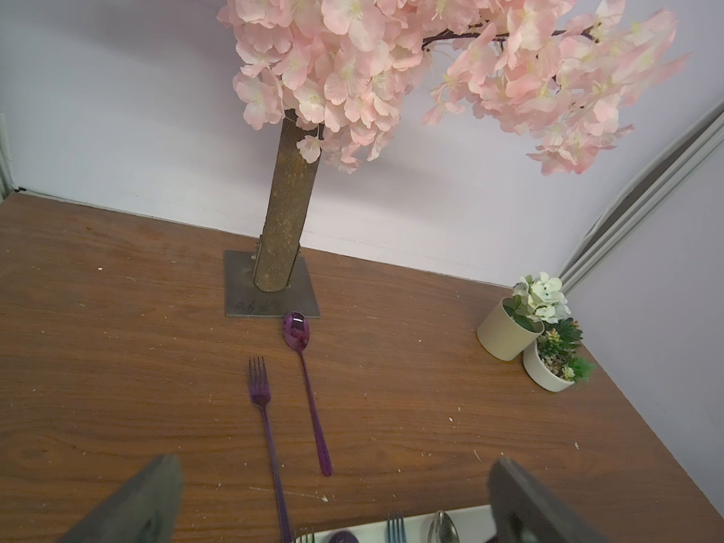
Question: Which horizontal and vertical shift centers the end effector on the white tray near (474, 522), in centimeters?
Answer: right: 17.1 cm / down: 32.3 cm

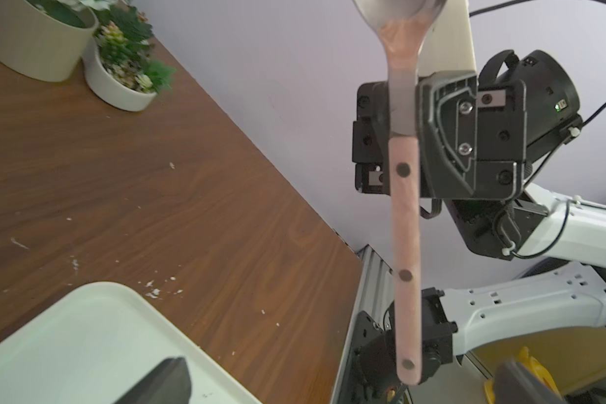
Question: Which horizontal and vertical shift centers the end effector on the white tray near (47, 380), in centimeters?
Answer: left: 21.5 cm / down: 14.4 cm

